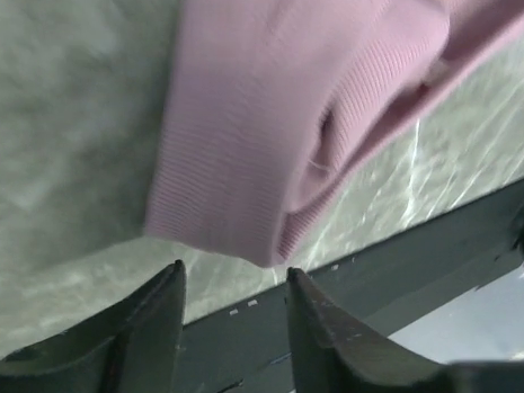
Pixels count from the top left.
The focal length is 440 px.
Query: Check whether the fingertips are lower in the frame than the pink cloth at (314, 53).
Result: yes
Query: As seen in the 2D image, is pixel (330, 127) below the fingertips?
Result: no
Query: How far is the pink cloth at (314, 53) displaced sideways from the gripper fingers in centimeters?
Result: right: 2.3
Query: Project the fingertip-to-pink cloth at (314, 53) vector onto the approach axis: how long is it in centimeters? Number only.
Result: 3.6
